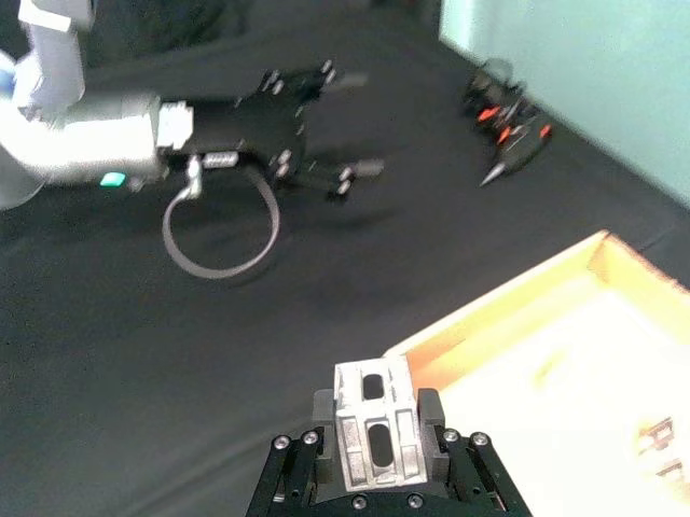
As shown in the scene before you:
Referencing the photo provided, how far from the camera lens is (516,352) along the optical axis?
304mm

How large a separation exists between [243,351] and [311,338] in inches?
2.00

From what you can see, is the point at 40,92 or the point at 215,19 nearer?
the point at 40,92

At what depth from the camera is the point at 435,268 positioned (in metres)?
0.359

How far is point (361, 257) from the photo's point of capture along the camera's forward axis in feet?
1.207

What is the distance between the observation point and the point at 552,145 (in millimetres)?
457

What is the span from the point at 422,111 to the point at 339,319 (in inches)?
11.86

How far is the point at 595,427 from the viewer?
0.270m

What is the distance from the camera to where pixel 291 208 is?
0.408 meters

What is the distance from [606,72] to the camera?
0.705 metres

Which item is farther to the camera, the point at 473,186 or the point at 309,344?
the point at 473,186

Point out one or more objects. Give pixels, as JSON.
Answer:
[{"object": "angle iron", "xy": [371, 443]}]

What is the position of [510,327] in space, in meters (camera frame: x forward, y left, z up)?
(0.317, -0.124, -0.051)

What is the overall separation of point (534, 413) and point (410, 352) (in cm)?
9.2

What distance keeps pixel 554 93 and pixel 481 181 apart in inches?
20.94

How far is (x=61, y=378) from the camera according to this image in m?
0.304

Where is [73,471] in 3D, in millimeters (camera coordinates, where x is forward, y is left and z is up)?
(264, 170, -133)

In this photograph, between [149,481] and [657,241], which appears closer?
[149,481]
